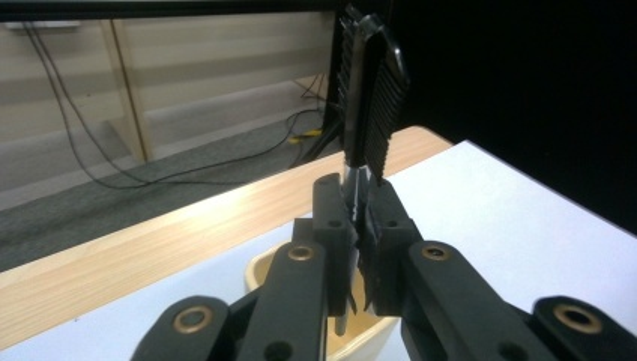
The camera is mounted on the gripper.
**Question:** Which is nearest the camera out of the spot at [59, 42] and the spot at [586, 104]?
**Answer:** the spot at [586, 104]

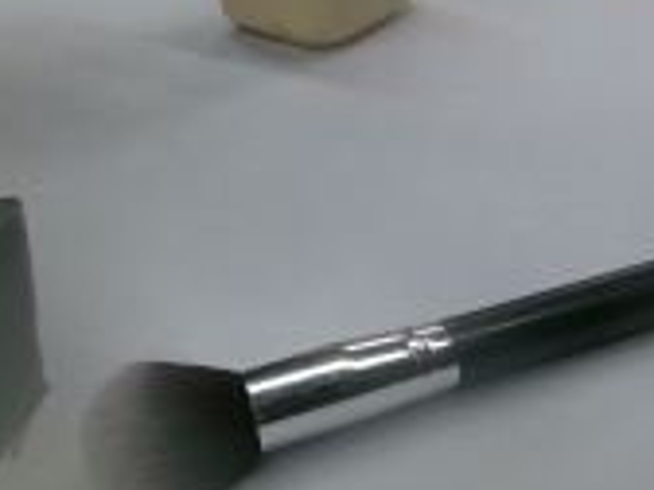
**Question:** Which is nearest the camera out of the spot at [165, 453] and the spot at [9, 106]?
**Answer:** the spot at [165, 453]

